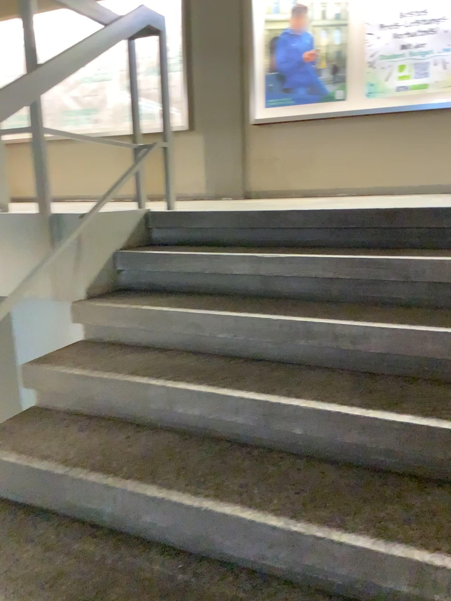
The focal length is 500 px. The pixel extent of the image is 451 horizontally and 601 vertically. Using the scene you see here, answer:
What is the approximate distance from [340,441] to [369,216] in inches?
44.7

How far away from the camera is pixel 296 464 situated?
135 cm

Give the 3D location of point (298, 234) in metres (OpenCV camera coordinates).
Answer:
(0.32, -0.26, 2.16)

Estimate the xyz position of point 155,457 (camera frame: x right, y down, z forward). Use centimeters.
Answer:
(-20, 46, 140)

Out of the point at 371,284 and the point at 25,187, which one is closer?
the point at 371,284

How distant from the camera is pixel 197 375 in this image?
1597 mm

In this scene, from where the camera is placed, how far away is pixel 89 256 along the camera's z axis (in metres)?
2.02

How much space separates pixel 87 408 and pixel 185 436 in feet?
1.32

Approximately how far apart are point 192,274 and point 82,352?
532 mm

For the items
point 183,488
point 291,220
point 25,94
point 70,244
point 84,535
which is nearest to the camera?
point 183,488

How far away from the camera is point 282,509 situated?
1.16 m

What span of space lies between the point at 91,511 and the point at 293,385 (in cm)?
66

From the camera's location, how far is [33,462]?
139 centimetres

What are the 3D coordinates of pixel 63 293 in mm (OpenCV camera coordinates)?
(-625, -2, 1936)

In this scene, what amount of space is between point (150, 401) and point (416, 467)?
78 cm

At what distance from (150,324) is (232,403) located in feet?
1.76

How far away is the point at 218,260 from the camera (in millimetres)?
1999

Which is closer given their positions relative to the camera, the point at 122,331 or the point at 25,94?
the point at 25,94

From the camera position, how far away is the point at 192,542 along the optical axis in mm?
1270

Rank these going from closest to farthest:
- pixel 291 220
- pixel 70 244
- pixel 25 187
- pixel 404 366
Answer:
pixel 404 366 → pixel 70 244 → pixel 291 220 → pixel 25 187

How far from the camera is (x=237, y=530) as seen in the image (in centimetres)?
115

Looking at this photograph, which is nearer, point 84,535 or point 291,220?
point 84,535

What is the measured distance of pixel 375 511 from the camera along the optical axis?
1.14 m
